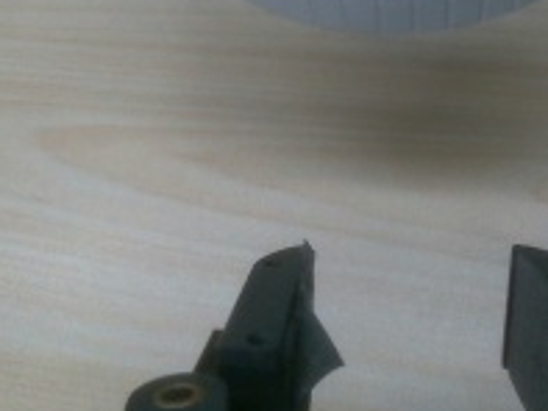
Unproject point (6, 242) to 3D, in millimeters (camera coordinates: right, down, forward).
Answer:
(-75, 11, 183)

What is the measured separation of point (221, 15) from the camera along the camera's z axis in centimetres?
20.0

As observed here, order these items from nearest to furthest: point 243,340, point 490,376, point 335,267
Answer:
1. point 243,340
2. point 490,376
3. point 335,267

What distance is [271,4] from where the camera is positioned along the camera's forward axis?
19.2cm

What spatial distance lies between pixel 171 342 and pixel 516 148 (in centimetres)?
10.4

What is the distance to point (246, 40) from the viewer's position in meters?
0.193

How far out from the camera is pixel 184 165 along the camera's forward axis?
0.589 ft

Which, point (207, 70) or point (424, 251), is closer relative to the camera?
point (424, 251)

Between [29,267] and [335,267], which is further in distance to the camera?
[29,267]

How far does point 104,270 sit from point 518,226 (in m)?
0.111

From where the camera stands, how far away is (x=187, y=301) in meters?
0.161

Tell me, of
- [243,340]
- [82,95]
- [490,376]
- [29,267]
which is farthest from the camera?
[82,95]

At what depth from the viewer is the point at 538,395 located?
0.085 m

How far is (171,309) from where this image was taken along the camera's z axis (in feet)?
0.530

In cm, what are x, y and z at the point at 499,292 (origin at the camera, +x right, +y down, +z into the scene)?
(5.5, 2.1, 14.2)

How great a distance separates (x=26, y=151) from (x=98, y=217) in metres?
0.035

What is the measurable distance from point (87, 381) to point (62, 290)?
0.089ft

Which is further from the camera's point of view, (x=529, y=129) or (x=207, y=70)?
(x=207, y=70)

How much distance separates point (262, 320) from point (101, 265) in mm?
103

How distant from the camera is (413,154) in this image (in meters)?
0.164

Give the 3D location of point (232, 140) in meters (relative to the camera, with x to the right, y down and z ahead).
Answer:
(-0.011, -0.018, 0.179)

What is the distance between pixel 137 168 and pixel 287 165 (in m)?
0.044

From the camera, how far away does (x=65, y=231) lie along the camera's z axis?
18.0 cm
